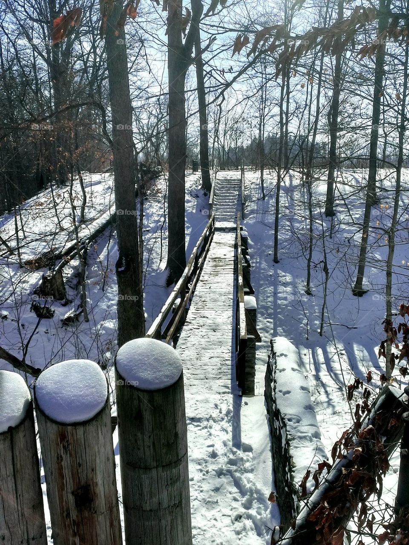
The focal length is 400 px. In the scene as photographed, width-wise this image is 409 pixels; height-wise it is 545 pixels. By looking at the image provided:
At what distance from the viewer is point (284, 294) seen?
1594 cm

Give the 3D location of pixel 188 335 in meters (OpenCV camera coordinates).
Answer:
(-0.32, 1.21, 7.77)

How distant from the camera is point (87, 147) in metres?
14.7

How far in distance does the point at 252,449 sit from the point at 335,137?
5.75 m

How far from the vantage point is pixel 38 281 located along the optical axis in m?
13.4

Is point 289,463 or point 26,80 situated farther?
point 26,80

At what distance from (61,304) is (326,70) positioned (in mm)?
11191

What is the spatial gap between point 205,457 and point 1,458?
3.28 meters

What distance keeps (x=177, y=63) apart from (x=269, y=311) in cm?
867

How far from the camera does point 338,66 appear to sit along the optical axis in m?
7.36

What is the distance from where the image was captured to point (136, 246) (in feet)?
25.6

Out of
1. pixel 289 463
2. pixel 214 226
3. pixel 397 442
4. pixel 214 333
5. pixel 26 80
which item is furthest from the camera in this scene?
pixel 214 226

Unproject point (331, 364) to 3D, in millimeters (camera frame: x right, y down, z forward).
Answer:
(3604, 2596, 11352)

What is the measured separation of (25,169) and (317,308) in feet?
57.3

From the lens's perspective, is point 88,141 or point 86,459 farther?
point 88,141

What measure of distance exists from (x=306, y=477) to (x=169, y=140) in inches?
465

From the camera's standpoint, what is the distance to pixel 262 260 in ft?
61.7

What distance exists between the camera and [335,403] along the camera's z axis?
27.4 feet

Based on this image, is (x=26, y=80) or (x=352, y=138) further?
(x=26, y=80)

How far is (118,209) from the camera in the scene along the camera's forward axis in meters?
7.43

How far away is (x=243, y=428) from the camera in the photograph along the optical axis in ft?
15.6

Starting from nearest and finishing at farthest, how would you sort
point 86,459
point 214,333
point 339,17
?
point 86,459 < point 339,17 < point 214,333

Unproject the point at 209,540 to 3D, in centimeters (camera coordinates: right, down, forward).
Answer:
(4, 217, 324)
